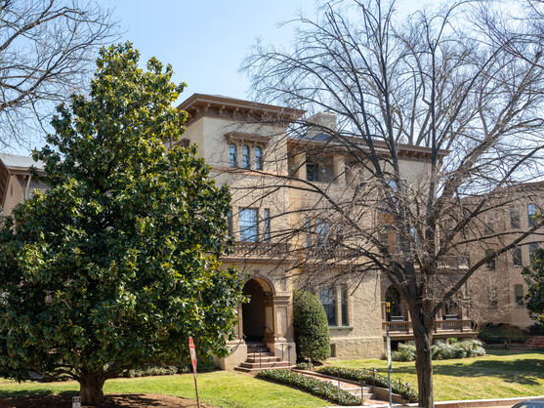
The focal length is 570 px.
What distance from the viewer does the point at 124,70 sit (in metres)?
15.6

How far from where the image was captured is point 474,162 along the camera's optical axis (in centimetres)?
1444

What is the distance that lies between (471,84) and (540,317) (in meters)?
18.1

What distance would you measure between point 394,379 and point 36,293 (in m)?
13.8

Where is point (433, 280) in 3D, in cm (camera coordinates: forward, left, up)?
(1482, -421, -200)

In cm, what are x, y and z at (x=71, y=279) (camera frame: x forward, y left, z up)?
(1413, 494, -187)

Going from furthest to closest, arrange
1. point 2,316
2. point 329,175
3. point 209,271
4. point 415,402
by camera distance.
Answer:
point 329,175 > point 415,402 > point 209,271 > point 2,316

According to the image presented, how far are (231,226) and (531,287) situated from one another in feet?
51.5

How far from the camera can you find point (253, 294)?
30.7 m

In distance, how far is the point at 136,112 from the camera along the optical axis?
14.9 meters

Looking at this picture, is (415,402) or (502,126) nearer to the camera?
(502,126)

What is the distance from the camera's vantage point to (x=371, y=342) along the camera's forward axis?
30394mm

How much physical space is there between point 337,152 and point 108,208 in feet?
22.1

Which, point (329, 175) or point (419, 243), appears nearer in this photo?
point (419, 243)

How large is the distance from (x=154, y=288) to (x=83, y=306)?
1.65 meters

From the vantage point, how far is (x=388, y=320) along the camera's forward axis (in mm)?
33902

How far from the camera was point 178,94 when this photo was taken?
16119 millimetres

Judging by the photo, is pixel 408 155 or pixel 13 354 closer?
pixel 13 354

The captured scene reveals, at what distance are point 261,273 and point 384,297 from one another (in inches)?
354

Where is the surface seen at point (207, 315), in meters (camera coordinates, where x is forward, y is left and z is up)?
(14.80, 1.67, -2.90)

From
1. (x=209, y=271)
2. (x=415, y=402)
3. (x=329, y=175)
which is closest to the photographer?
(x=209, y=271)

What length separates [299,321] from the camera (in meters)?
27.1

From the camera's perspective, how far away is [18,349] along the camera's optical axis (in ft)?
42.9
